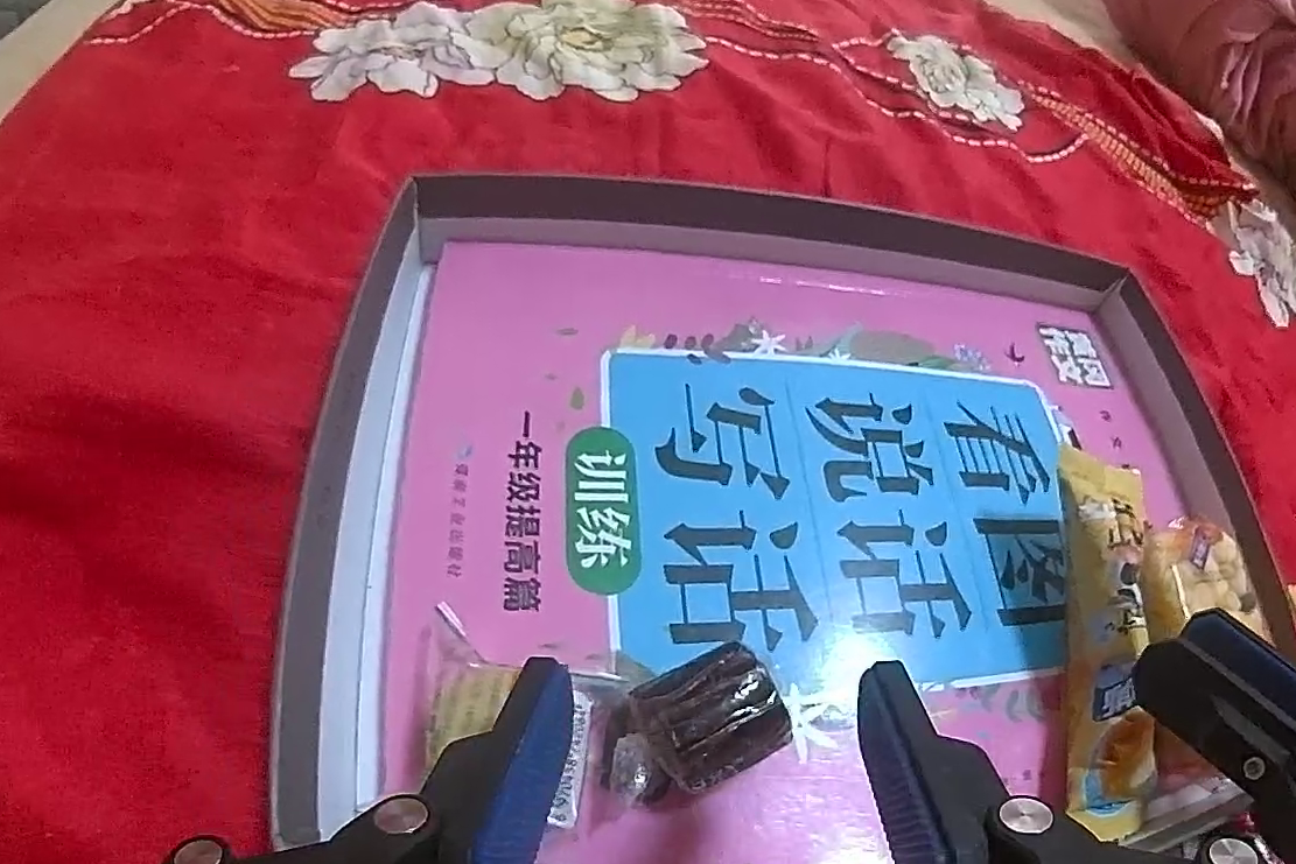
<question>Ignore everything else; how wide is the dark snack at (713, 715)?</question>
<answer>3.0 cm</answer>
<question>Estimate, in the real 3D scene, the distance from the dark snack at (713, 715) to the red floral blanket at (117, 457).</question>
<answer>18.0 cm</answer>
